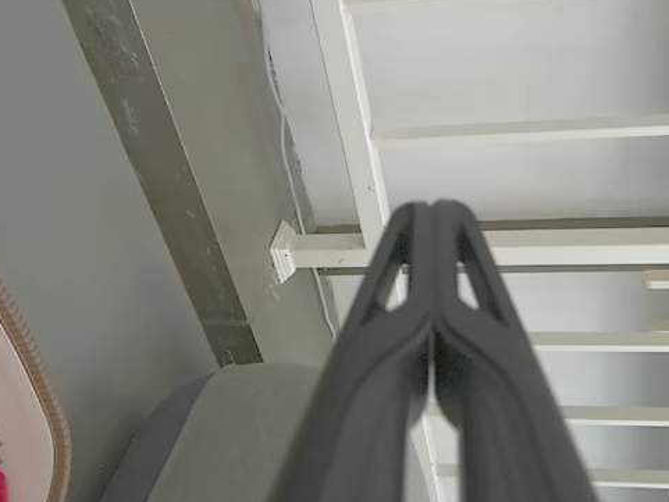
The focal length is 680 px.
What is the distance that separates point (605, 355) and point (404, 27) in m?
0.678

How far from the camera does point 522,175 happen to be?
110.6 cm

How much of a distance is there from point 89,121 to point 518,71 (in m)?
0.629

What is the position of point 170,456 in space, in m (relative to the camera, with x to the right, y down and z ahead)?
(-0.163, 0.206, 0.722)

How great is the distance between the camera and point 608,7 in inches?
36.45

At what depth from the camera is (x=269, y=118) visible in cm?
104.2

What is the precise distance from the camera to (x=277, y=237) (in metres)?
1.073

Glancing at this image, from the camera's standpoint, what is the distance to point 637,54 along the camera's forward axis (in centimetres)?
95.8

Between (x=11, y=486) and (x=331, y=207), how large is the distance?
78.2 centimetres

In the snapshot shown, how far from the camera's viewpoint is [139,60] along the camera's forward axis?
73.6cm

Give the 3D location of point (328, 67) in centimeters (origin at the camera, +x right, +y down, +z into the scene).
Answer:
(-0.7, -23.0, 83.5)

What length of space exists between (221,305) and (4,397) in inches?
18.08

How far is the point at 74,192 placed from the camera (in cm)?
73.5

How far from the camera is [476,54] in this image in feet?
3.339

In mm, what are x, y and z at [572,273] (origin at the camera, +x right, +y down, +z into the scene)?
(420, 40, 1174)

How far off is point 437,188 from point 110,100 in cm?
56.9

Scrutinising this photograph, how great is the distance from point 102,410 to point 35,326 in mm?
145

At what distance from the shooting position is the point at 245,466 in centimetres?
69.0
